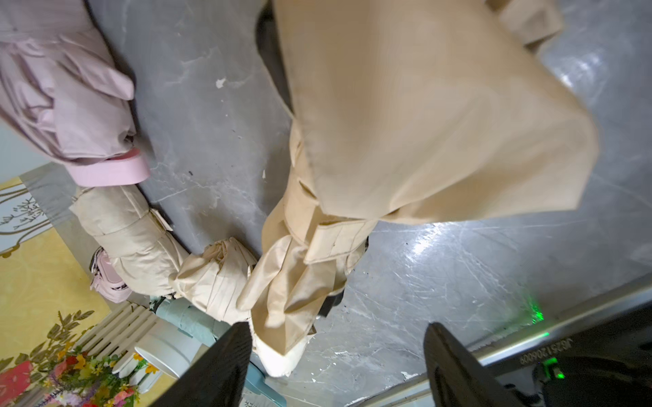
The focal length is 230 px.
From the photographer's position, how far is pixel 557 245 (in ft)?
0.448

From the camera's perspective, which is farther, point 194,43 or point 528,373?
point 528,373

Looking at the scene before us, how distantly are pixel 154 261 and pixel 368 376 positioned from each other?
31.6 centimetres

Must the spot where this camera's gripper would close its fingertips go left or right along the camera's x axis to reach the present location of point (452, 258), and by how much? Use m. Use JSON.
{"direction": "right", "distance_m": 0.087}

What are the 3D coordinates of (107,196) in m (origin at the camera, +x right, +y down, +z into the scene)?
(-0.239, -0.008, 0.242)

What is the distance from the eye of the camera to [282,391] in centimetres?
55.2

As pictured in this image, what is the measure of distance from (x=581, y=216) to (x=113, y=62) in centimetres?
33.2

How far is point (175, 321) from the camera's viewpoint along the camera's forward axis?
0.347m

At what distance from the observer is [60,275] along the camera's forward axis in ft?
1.854

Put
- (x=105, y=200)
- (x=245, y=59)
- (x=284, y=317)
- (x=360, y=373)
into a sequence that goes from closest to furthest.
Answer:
1. (x=284, y=317)
2. (x=245, y=59)
3. (x=105, y=200)
4. (x=360, y=373)

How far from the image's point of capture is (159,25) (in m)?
0.155

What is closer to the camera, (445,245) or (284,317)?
(284,317)

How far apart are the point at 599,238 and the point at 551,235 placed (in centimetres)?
2.1

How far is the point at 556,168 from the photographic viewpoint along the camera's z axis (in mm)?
75

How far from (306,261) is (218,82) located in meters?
0.134

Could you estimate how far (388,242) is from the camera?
18.2 cm

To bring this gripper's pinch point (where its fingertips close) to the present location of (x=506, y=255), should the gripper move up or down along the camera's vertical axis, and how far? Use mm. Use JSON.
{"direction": "up", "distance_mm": 20}

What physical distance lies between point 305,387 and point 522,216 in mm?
505

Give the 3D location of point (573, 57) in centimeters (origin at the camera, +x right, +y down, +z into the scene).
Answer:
(9.9, -5.7, 9.4)

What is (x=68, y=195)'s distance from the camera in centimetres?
38.6

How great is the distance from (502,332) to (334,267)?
0.545 ft

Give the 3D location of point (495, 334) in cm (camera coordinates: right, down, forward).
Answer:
(13.7, 10.2, 19.3)

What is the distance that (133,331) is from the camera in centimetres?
51.6

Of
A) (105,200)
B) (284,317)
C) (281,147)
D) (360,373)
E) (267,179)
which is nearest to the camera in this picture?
(284,317)

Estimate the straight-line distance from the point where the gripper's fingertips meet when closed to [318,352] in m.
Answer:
0.300

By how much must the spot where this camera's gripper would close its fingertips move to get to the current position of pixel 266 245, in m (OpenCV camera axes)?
(-0.039, -0.029, 0.036)

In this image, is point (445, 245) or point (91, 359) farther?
point (91, 359)
